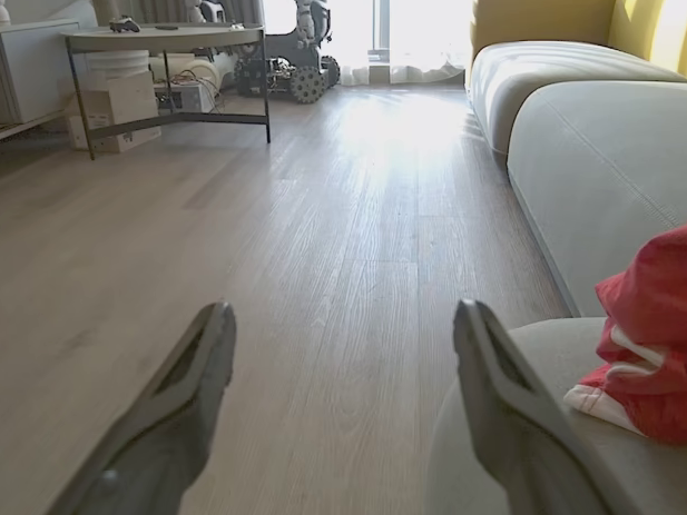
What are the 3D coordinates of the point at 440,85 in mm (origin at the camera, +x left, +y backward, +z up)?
(-638, -3599, 1133)

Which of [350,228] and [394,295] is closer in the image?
[394,295]

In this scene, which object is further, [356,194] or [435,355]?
[356,194]

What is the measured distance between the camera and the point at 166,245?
4.822ft

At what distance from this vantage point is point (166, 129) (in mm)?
2662

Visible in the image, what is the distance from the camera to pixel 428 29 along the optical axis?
364.2 cm

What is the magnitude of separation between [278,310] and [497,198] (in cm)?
87.1

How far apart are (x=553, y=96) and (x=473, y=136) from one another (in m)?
1.04

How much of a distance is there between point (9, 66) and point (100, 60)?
352mm

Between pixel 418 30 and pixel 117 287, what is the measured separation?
3046mm

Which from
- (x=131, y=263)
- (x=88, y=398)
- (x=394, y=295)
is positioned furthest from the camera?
(x=131, y=263)

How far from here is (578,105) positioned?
123.2cm

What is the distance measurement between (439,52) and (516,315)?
9.848 ft

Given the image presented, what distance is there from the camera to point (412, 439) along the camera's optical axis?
0.83 m

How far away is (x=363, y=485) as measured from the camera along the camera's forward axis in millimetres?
758

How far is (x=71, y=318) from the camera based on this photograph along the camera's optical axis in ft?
3.80

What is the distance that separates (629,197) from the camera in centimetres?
79.4

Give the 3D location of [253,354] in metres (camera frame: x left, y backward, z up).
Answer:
(0.166, -1.027, -0.179)

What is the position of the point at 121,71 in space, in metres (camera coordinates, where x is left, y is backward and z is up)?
(0.925, -2.264, 0.775)

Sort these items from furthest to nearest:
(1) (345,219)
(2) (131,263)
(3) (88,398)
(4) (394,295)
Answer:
(1) (345,219) > (2) (131,263) > (4) (394,295) > (3) (88,398)

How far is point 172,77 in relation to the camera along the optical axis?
9.232 feet

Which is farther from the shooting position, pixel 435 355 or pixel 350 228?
pixel 350 228

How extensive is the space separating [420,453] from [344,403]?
0.504ft
